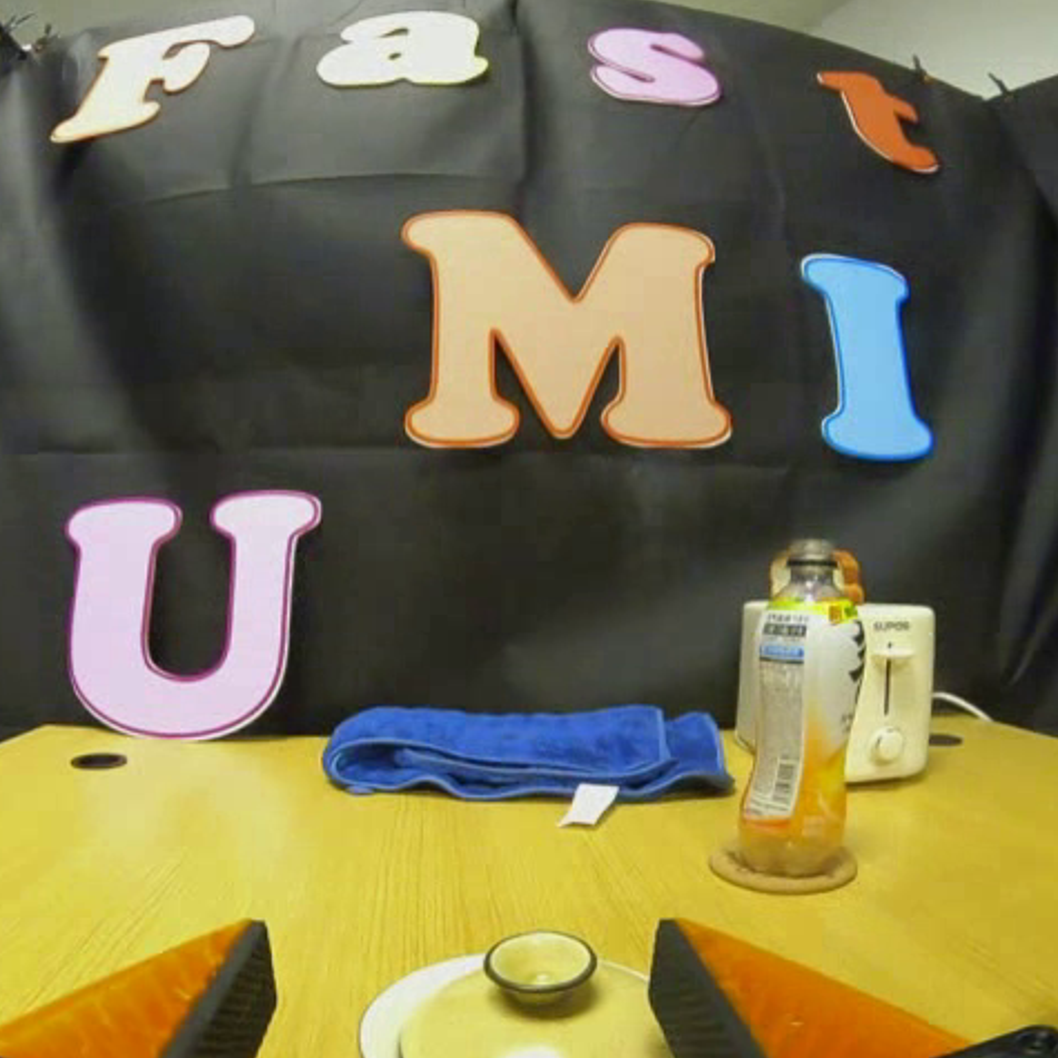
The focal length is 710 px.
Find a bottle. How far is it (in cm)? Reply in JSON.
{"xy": [807, 644], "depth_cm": 31.6}
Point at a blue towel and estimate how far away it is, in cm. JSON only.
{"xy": [491, 756], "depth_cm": 53.8}
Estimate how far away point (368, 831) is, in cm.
43.7
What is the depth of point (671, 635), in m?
0.720
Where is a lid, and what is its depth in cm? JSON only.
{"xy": [529, 1045], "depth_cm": 13.0}
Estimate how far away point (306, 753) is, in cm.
64.4
